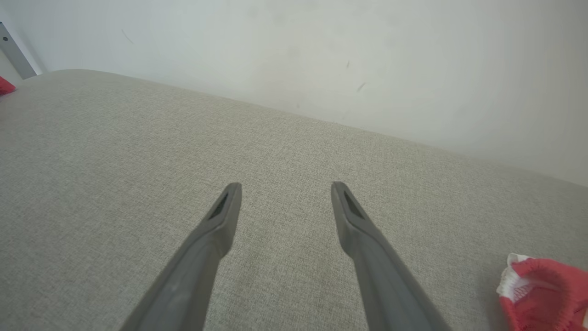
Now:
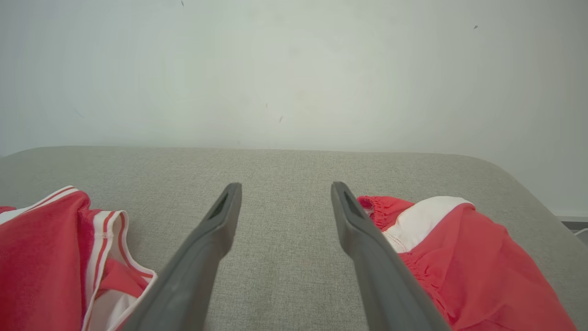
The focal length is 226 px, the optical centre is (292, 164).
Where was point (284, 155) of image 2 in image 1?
[369, 139]
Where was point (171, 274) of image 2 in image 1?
on the gripper
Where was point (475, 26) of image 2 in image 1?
out of view
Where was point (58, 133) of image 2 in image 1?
[104, 56]
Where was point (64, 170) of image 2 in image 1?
[95, 101]
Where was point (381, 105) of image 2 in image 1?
[508, 96]
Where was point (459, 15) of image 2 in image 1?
out of view
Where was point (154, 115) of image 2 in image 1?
[207, 53]
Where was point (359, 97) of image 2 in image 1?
[482, 78]
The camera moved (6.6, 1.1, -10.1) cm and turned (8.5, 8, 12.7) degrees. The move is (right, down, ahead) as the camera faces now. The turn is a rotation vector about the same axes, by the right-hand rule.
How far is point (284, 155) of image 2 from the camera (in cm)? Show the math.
Match in image 1: (369, 139)
Lens distortion: small
Without the rotation = (369, 139) rotated by (-8.5, -8, -12.7) degrees = (331, 161)
Shift in x = 331 - 284 = 47 px
Pixels from centre = 331 - 292 = 39 px
Depth = (focal length * move right - pixels from centre * move ahead) / shift = (226 * 6.6 - 39 * (-10.1)) / 47 = (1491.6 - (-393.9)) / 47 = 1885.5 / 47 = 40.1 cm
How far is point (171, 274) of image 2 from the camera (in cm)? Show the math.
Match in image 1: it moves with the camera, so can't triangulate
Estimated depth ≈ 6.3 cm
